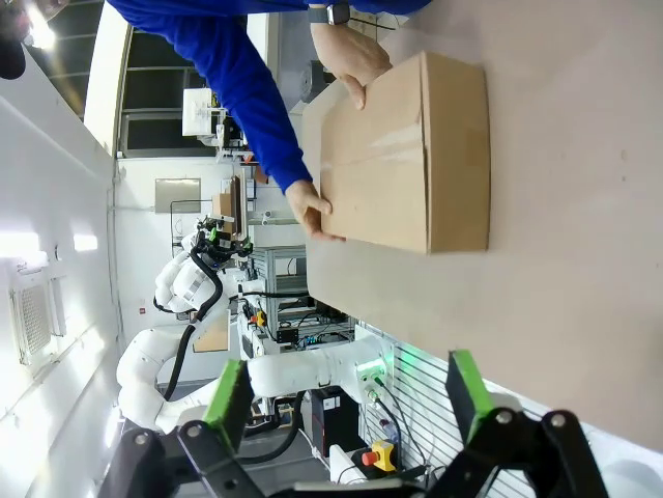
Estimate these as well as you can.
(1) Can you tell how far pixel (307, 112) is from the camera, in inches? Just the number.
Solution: 42.6
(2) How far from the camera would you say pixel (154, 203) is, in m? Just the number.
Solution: 5.150
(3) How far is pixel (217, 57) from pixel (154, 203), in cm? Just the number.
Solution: 514.6
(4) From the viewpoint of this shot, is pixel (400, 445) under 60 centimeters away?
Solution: No
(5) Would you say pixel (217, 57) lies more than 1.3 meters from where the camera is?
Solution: No
